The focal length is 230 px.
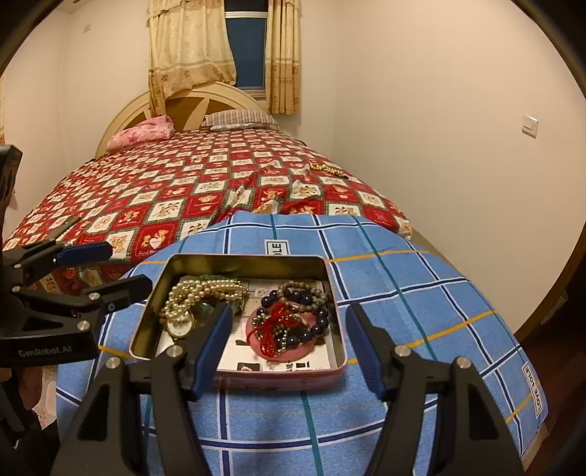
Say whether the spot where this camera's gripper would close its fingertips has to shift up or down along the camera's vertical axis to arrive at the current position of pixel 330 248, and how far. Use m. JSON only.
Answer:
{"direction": "up", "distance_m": 0.039}

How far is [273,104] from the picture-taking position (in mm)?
1856

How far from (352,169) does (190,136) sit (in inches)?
59.15

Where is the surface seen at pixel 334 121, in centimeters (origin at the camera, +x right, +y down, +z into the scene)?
(53.3, -140.9, 214.6)

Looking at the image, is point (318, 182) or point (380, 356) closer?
point (380, 356)

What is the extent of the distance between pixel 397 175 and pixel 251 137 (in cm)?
106.1

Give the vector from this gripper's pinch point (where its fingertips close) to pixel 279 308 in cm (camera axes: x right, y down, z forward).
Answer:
(-0.7, 2.3, 9.6)

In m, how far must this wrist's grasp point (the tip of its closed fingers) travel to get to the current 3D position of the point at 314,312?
0.120

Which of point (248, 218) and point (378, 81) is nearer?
point (248, 218)

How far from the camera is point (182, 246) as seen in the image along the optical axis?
13.41 inches

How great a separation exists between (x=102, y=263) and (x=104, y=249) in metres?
0.287

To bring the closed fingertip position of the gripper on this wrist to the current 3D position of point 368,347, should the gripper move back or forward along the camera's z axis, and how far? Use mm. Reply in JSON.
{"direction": "back", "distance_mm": 50}

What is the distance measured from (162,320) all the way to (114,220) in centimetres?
37.9

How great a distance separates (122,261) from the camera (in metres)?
0.361

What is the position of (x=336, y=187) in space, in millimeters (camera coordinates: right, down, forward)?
(132, -164, 564)

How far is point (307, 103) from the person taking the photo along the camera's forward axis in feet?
6.586

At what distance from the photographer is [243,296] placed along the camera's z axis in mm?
265

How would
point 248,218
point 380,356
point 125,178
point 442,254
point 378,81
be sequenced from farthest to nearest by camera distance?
1. point 378,81
2. point 442,254
3. point 125,178
4. point 248,218
5. point 380,356

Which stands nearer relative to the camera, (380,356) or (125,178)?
(380,356)

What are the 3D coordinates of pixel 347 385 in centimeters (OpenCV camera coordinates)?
(6.0, 13.3, 18.6)

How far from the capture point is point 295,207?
0.474 meters

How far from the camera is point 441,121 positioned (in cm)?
91.7

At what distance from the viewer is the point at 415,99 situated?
3.401ft

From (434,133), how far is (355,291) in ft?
4.317

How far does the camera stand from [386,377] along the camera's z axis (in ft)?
0.209

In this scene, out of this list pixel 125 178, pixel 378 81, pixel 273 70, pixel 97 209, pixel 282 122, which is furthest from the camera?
pixel 282 122

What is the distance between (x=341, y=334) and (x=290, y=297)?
8.3 centimetres
